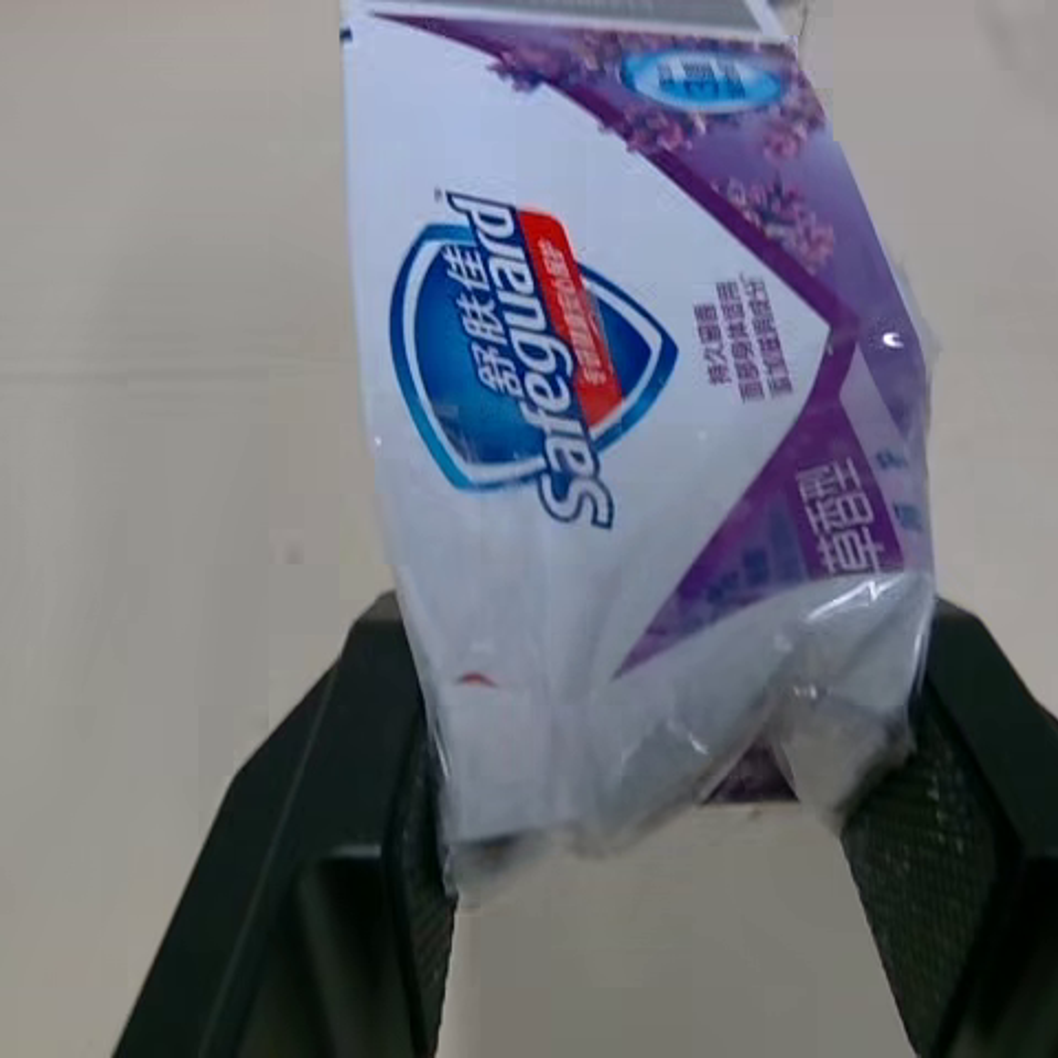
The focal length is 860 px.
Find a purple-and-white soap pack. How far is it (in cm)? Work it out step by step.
Position in the image: (646, 373)
Edges: (372, 438), (927, 388)
Size in the image = sqrt((927 - 372)**2 + (438 - 388)**2) = 557 px
Actual size ~ 5.4 cm
Distance from the camera = focal length * actual size / size in the image = 860 * 5.4 / 557 = 8.3 cm
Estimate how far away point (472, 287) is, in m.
0.087
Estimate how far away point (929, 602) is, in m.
0.070
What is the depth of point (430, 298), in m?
0.086
